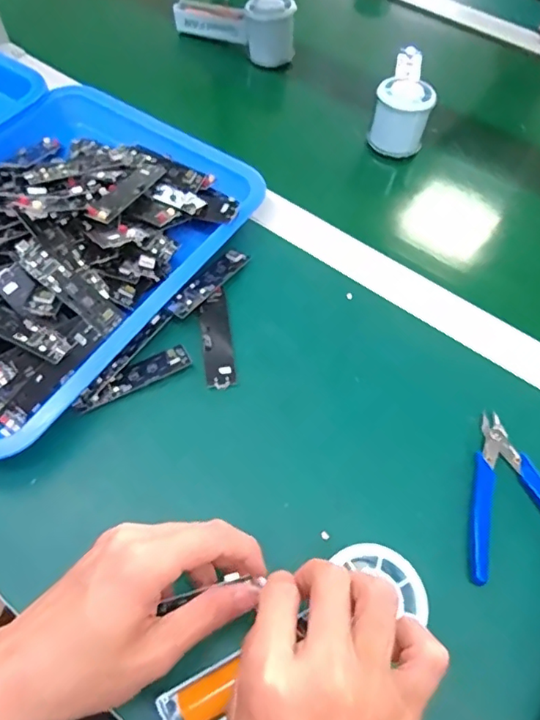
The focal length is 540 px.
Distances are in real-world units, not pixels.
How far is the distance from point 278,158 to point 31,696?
62.2cm

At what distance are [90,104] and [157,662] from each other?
511mm

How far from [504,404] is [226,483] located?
0.724 feet

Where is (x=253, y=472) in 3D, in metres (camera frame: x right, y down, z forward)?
(-0.012, 0.085, 0.413)

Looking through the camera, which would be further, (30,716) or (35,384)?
(35,384)

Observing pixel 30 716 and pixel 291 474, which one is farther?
pixel 291 474

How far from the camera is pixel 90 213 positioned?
1.411ft

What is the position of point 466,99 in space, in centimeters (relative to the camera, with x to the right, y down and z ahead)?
(39.3, -52.3, 106.0)

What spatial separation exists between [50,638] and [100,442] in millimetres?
169

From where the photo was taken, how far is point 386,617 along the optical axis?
24.2 centimetres

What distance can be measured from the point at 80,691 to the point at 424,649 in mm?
151

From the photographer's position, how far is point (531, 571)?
0.36 meters

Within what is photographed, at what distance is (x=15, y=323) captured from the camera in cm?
38.4

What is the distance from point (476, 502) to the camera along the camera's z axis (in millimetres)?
374

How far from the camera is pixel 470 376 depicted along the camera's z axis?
0.43 meters

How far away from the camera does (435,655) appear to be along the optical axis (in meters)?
0.24

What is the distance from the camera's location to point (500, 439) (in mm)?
399

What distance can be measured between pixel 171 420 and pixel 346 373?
0.460ft

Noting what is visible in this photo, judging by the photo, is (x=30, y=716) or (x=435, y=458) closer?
(x=30, y=716)

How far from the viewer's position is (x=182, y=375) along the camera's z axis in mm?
411

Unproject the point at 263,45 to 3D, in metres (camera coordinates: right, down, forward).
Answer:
(-0.008, -0.366, 0.607)

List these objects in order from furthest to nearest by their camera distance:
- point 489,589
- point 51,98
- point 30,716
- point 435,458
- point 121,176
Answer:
point 51,98
point 121,176
point 435,458
point 489,589
point 30,716

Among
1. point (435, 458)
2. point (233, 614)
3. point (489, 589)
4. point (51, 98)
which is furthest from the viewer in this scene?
point (51, 98)
